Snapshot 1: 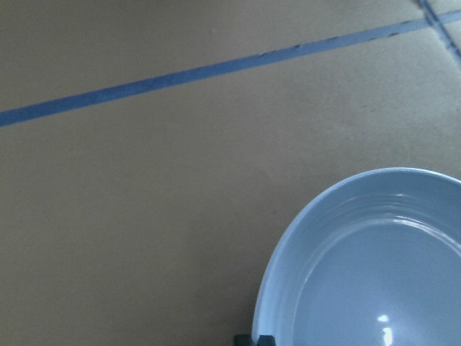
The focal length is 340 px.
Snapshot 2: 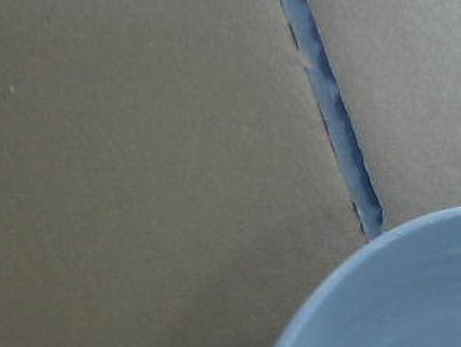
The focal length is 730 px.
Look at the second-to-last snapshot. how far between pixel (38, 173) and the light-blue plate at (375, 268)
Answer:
20.8 centimeters
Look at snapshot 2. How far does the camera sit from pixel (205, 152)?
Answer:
21.3 centimeters
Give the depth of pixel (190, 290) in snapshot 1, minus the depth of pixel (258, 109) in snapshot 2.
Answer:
-3.4 centimeters
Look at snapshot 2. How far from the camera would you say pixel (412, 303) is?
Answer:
21.3 centimeters
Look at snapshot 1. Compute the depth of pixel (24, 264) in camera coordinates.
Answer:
18.2 centimeters
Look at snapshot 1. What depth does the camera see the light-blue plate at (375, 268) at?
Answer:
19.7 centimeters
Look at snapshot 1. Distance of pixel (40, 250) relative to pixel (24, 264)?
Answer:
1.0 centimeters
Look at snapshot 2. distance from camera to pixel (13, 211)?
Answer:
18.6 centimeters
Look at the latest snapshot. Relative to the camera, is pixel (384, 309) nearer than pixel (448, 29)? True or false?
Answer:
True
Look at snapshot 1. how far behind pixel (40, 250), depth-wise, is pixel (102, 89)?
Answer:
3.9 centimeters
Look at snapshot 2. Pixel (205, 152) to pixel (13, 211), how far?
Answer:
5.8 centimeters
